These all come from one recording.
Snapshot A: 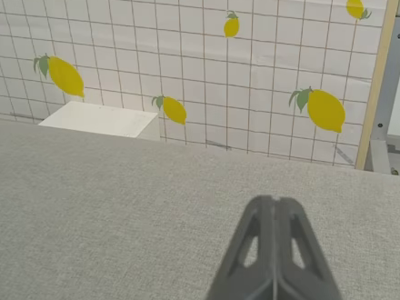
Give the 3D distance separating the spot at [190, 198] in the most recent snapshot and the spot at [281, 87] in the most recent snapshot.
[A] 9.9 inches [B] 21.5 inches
B
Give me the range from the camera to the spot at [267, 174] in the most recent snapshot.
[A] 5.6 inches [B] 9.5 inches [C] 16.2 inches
C
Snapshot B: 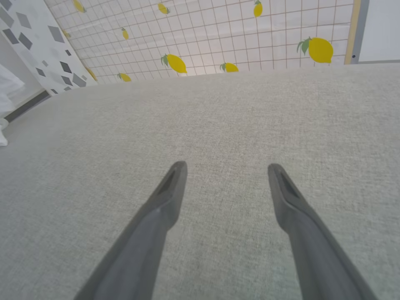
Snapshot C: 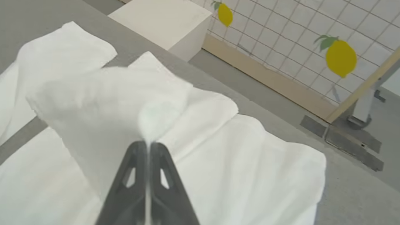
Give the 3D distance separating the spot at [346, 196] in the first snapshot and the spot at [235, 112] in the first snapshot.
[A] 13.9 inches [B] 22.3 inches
B
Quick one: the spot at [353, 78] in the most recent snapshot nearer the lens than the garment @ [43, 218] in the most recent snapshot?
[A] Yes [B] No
B
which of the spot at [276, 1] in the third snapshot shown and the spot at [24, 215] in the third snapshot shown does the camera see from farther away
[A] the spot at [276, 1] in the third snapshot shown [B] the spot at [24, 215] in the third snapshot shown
A
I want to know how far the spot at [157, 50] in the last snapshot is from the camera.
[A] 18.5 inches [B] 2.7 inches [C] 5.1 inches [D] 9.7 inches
A
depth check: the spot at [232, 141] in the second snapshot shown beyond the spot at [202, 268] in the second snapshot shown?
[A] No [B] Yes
B
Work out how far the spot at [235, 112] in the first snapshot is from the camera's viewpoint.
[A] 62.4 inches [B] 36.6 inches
B
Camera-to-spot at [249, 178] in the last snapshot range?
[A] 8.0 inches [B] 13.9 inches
B
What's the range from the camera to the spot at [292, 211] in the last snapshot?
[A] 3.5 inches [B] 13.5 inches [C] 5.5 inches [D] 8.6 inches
B
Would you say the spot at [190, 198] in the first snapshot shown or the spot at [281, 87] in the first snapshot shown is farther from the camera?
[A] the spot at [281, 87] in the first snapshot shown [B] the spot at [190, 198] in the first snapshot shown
A
